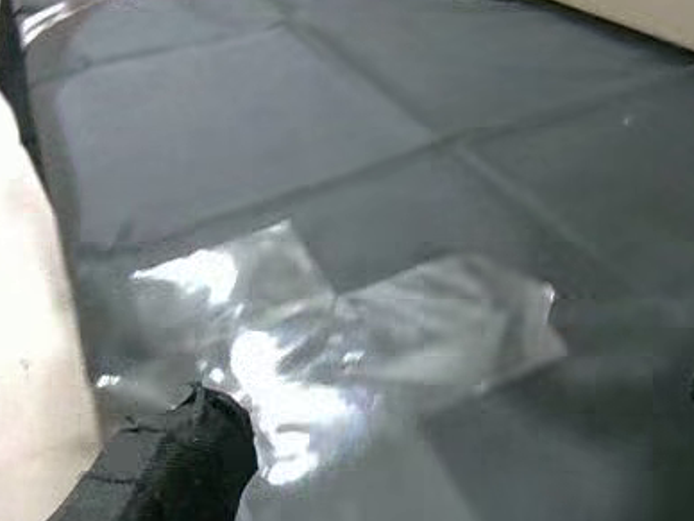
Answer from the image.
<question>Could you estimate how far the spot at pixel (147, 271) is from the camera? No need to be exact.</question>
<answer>Approximately 10 inches.</answer>
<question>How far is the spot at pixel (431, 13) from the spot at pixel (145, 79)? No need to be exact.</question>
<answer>Approximately 6 inches.</answer>
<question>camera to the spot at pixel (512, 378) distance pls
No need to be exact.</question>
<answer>Approximately 7 inches.</answer>
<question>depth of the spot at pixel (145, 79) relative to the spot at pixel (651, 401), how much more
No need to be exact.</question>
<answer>Approximately 9 inches.</answer>
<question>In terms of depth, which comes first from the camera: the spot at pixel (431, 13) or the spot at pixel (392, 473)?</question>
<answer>The spot at pixel (392, 473).</answer>
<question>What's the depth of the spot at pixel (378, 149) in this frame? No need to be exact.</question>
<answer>Approximately 12 inches.</answer>
